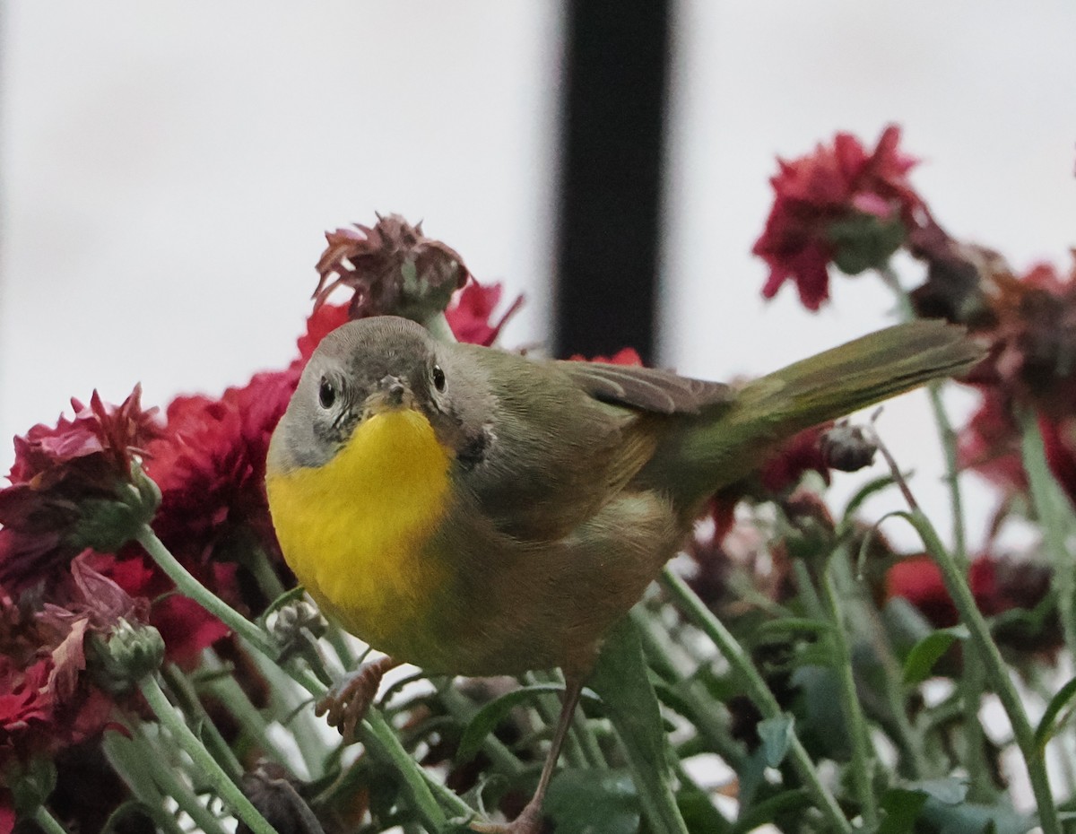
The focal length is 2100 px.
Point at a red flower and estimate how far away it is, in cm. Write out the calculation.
Pixel: (220, 474)
Edge pixels: (195, 574), (254, 376)
Size in the image = √((254 - 195)² + (574 - 376)²) = 207 px
Actual size ≈ 2.6 cm
Distance from the camera = focal length · actual size / size in the image = 2100 · 2.6 / 207 = 26.4 cm
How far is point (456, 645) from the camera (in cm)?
25.9
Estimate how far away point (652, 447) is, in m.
0.304
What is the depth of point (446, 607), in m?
0.259
